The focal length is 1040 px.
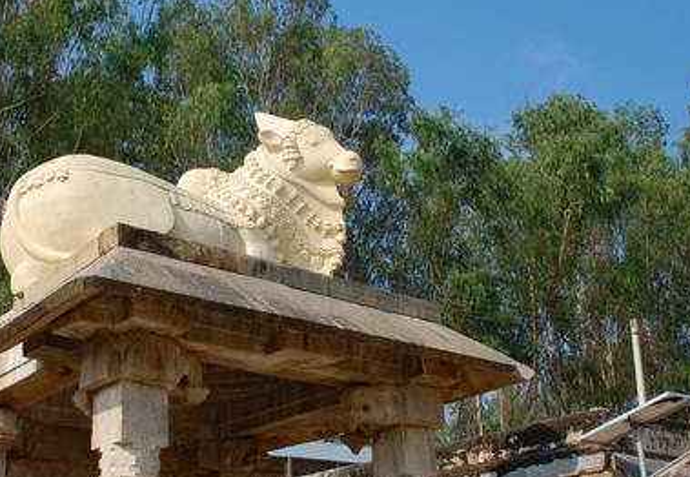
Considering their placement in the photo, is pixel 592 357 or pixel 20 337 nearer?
pixel 20 337

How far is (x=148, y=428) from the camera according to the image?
6143mm

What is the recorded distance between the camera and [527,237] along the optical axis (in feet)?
74.4

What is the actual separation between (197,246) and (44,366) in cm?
133

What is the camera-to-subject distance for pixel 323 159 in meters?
8.43

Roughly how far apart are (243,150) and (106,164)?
1429cm

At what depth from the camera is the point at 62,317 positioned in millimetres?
6157

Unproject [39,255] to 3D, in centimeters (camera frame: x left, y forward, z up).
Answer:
(211, 703, -12)

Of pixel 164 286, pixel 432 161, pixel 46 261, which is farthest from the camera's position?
pixel 432 161

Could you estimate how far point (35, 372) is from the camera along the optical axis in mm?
6972

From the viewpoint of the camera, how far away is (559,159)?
2210cm

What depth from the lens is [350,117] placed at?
23854 millimetres

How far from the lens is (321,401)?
8393 mm

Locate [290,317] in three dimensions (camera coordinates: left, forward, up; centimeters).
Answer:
(34, 643, -49)

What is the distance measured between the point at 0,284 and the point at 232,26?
8.11 metres

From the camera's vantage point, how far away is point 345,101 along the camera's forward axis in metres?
23.6

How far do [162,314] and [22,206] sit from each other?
1.65 m

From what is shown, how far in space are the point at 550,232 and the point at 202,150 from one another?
767 centimetres

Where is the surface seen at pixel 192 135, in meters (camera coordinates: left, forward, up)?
(3.00, 20.28, 2.02)

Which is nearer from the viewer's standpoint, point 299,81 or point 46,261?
point 46,261

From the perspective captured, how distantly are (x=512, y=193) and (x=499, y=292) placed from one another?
212 centimetres

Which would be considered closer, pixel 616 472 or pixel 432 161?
pixel 616 472

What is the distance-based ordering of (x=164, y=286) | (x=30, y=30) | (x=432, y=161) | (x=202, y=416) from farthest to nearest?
(x=432, y=161)
(x=30, y=30)
(x=202, y=416)
(x=164, y=286)
